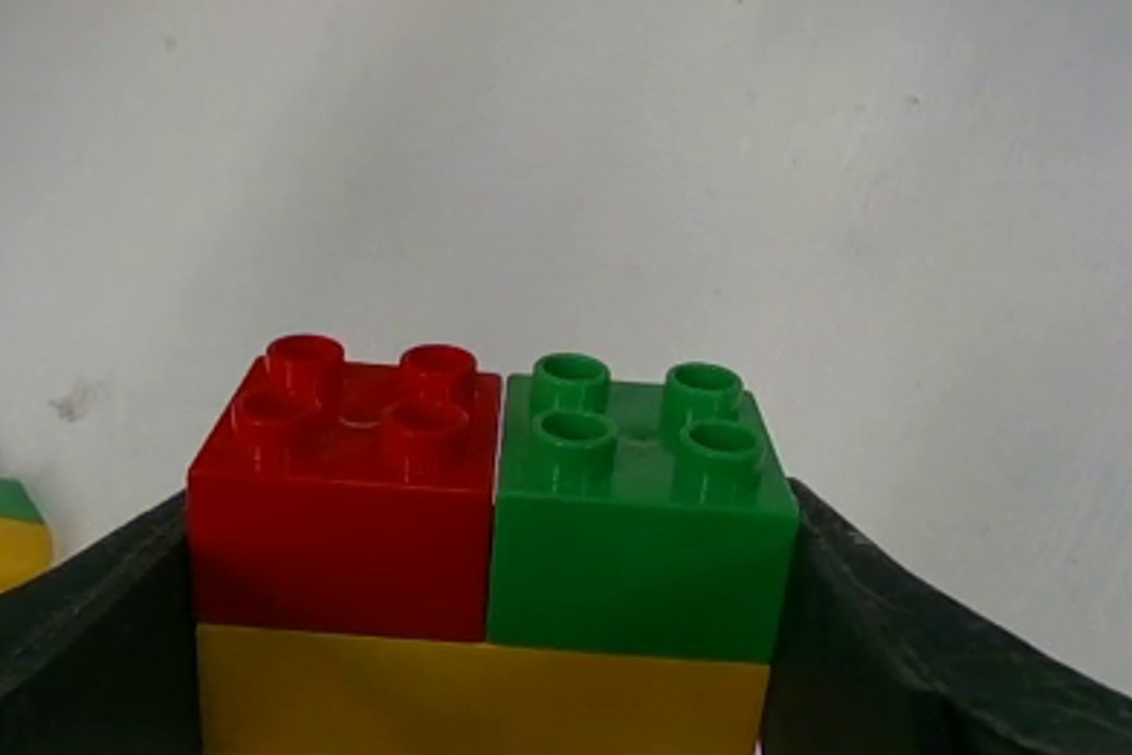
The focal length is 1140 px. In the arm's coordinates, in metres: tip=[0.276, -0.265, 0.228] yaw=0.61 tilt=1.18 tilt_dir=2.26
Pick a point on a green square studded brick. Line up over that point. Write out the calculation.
Green square studded brick: pixel (649, 516)
Spot straight below the gripper: (476, 510)
Error right in the picture ≈ 0.025 m
Error up in the picture ≈ -0.006 m
Picture right, in the arm's axes = (cos(yaw), sin(yaw)) = (cos(0.61), sin(0.61)) = (0.820, 0.573)
Picture up, in the arm's axes = (-sin(yaw), cos(yaw)) = (-0.573, 0.820)
Move = error right × picture right + error up × picture up = 0.025 × (0.820, 0.573) + (-0.006) × (-0.573, 0.820) = (0.024, 0.009) m
Goal = tip + move = (0.276, -0.265) + (0.024, 0.009) = (0.300, -0.256) m
Length of the move = √(0.024² + 0.009²) = 0.026 m
Lined up before the move (within 0.02 m)? 0.026 ≥ 0.02, so no
